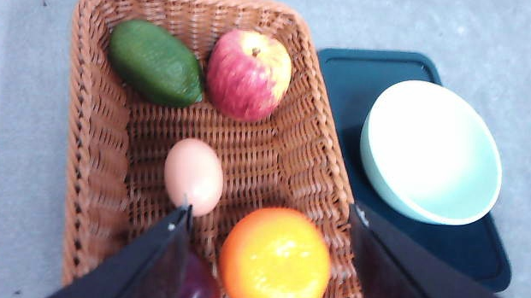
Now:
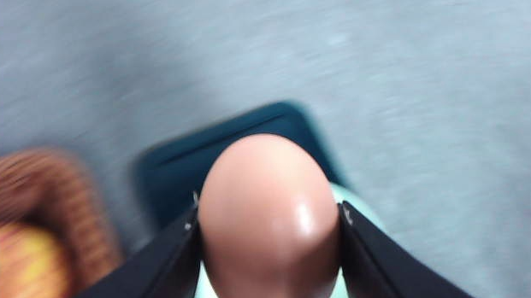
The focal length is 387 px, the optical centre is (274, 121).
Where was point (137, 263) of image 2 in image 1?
on the gripper
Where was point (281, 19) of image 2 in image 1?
[424, 2]
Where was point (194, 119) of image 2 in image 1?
[354, 43]
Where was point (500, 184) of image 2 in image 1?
out of view
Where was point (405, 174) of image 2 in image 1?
[499, 137]
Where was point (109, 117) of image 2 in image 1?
hidden
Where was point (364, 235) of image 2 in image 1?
on the gripper
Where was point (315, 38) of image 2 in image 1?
[446, 23]
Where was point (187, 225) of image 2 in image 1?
on the gripper
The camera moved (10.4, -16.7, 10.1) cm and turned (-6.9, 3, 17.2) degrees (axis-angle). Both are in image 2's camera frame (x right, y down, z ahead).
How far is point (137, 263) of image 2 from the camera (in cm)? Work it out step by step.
Match in image 1: it moves with the camera, so can't triangulate
Depth by eye: about 9.0 cm
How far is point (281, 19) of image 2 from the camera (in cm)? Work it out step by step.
Match in image 1: (424, 2)
Lens distortion: small
Without the rotation = (424, 2) rotated by (6.9, -3, -17.2) degrees = (358, -86)
Disparity in y = -86 - 19 = -105 px
Pixels from centre = -86 - 121 = -207 px
Depth = (focal length * move down - pixels from centre * move ahead) / disparity = (387 * (-16.7) - (-207) * 10.1) / (-105) = (-6462.9 - (-2090.7)) / (-105) = -4372.2 / (-105) = 41.6 cm
